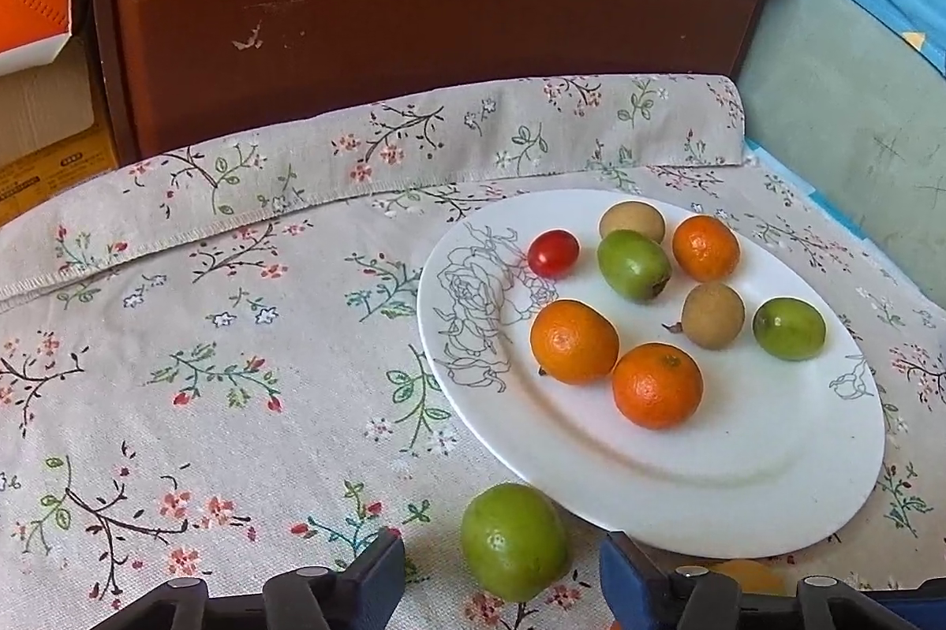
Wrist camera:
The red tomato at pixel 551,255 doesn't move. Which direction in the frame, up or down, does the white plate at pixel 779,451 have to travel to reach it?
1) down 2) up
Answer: 2)
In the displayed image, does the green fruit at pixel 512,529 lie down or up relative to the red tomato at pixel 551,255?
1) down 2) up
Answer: 1)
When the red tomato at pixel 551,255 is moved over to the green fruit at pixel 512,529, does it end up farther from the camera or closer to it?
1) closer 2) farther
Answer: 1)
